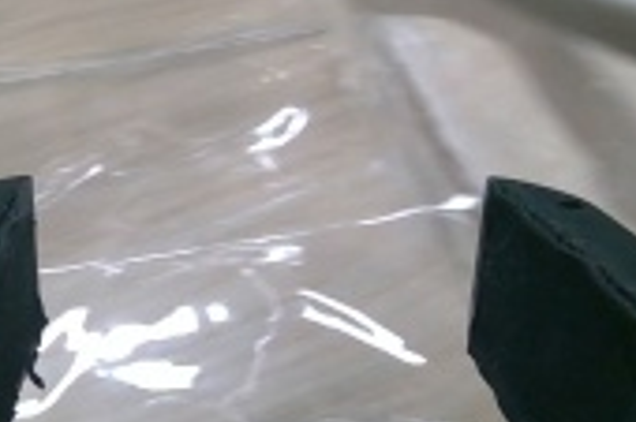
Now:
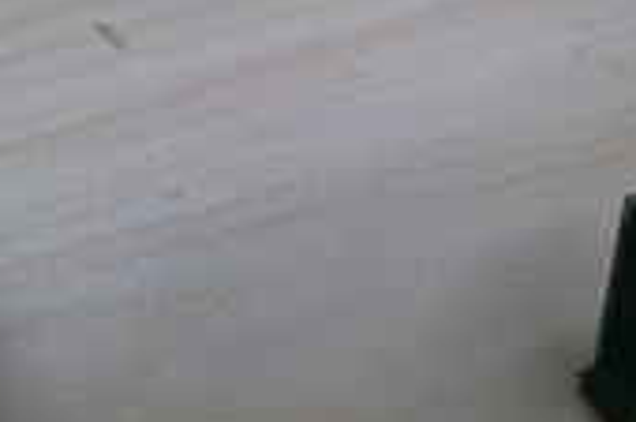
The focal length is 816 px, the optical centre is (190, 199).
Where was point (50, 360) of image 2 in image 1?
out of view
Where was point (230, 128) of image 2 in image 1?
out of view
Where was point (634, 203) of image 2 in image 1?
on the gripper
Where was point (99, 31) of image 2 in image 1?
out of view
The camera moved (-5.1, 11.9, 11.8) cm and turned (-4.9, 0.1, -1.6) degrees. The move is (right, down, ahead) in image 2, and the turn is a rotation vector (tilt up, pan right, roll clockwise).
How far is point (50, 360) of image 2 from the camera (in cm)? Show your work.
In image 1: out of view, so can't triangulate
Estimated depth: about 10.2 cm
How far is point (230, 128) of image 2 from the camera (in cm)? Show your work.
In image 1: out of view, so can't triangulate
Estimated depth: about 11.8 cm
